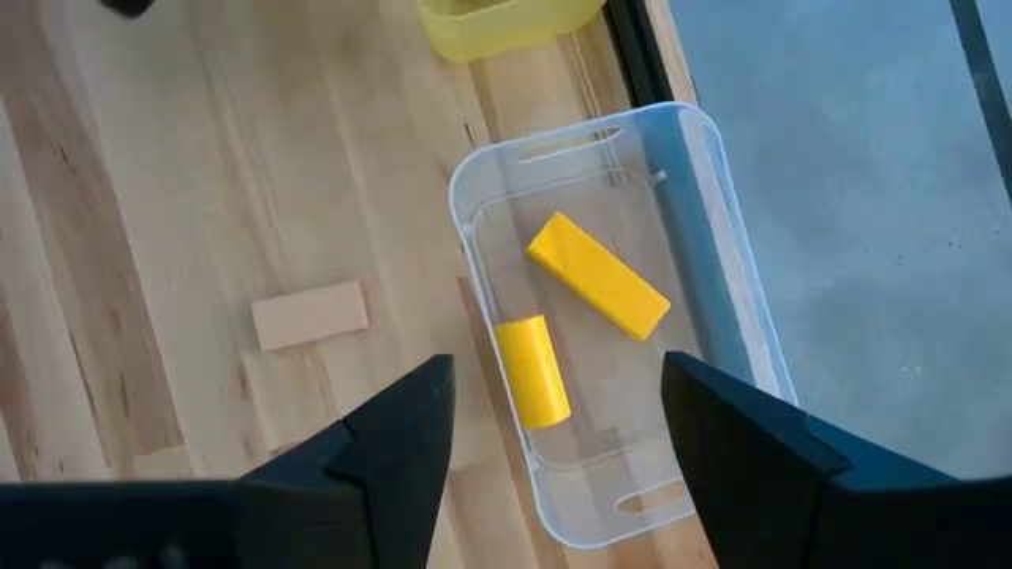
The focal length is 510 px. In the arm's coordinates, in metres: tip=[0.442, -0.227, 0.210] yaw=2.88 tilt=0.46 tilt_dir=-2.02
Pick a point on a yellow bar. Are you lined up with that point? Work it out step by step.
Yellow bar: pixel (574, 258)
Where the gripper would land: (501, 347)
Gap right in the image: about 0.044 m
Gap up in the image: about 0.053 m
Image right, in the arm's axes = (cos(yaw), sin(yaw)) = (cos(2.88), sin(2.88)) = (-0.966, 0.259)
Image up, in the arm's axes = (-sin(yaw), cos(yaw)) = (-0.259, -0.966)
Move = gap right * image right + gap up * image up = 0.044 * (-0.966, 0.259) + 0.053 * (-0.259, -0.966) = (-0.056, -0.040) m
Goal = tip + move = (0.442, -0.227) + (-0.056, -0.040) = (0.386, -0.267) m
Distance to move = sqrt((-0.056)^2 + (-0.040)^2) = 0.069 m
Lined up (within 0.02 m)? 0.069 >= 0.02, so no
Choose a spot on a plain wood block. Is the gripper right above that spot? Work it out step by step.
Plain wood block: pixel (310, 315)
Where the gripper would land: (501, 347)
Gap right in the image: about -0.110 m
Gap up in the image: about 0.018 m
Image right, in the arm's axes = (cos(yaw), sin(yaw)) = (cos(2.88), sin(2.88)) = (-0.966, 0.259)
Image up, in the arm's axes = (-sin(yaw), cos(yaw)) = (-0.259, -0.966)
Move = gap right * image right + gap up * image up = -0.110 * (-0.966, 0.259) + 0.018 * (-0.259, -0.966) = (0.102, -0.046) m
Goal = tip + move = (0.442, -0.227) + (0.102, -0.046) = (0.544, -0.273) m
Distance to move = sqrt(0.102^2 + (-0.046)^2) = 0.112 m
Lined up (within 0.02 m)? 0.112 >= 0.02, so no
